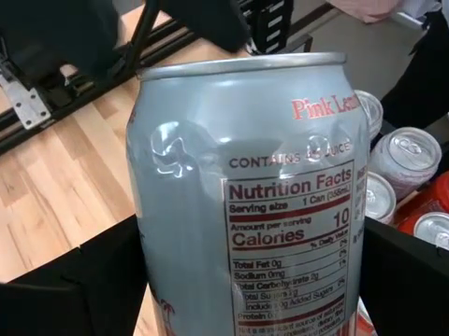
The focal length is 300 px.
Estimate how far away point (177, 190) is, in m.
0.070
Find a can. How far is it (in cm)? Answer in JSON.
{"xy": [249, 130], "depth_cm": 6.6}
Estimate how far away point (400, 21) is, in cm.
192.6
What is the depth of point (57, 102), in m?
0.599
